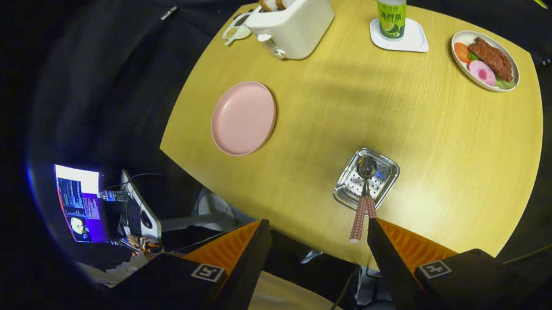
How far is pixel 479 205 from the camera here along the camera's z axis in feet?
0.718

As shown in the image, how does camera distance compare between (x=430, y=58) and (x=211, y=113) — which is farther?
(x=211, y=113)

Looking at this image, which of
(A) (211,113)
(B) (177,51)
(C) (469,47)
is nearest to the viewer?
(C) (469,47)

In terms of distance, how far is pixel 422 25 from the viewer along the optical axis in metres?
0.293

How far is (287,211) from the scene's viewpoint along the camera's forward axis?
1.387 feet

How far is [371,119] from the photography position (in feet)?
1.166

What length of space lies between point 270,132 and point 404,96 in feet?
0.999

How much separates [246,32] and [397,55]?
0.507 meters

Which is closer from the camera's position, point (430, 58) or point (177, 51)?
point (430, 58)

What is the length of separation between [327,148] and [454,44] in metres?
0.427

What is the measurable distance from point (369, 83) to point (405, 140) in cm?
16.3

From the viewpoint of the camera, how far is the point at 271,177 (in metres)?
0.450

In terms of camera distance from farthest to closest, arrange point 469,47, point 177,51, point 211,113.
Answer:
point 177,51, point 211,113, point 469,47

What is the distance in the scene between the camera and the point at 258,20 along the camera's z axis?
13.30 inches

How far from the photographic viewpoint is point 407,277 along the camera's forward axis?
6.0 centimetres

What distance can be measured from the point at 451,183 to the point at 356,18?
0.538 m

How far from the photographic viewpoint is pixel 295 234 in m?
0.409

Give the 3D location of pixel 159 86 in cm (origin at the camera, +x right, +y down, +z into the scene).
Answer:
(-70.8, -43.0, 94.7)

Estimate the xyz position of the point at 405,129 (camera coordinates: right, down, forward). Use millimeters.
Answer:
(246, -56, 319)

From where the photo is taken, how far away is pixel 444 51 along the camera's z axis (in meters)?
0.269

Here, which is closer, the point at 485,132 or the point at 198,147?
the point at 485,132

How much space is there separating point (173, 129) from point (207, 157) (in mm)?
248

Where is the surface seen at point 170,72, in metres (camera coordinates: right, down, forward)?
(-0.649, -0.525, 0.952)
